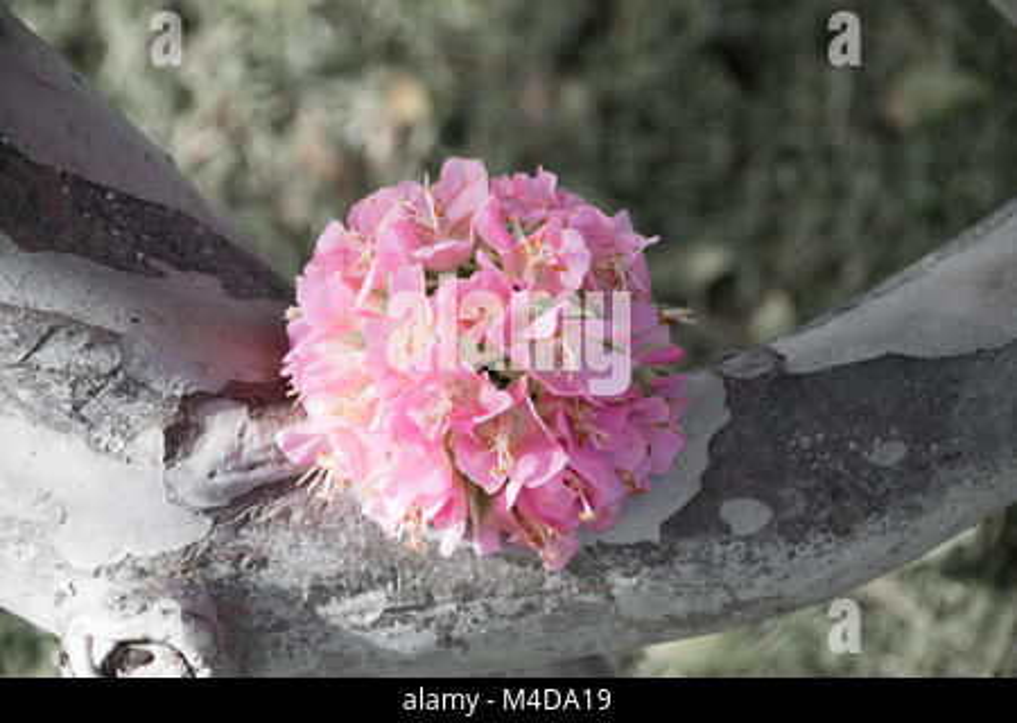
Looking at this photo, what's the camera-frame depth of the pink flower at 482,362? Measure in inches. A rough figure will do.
21 inches
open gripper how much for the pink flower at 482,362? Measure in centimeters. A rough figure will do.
11 centimeters
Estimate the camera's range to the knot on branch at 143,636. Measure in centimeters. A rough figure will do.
56 centimeters
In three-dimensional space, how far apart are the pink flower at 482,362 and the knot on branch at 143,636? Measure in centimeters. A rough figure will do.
13 centimeters
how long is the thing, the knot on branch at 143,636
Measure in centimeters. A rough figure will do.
5 centimeters
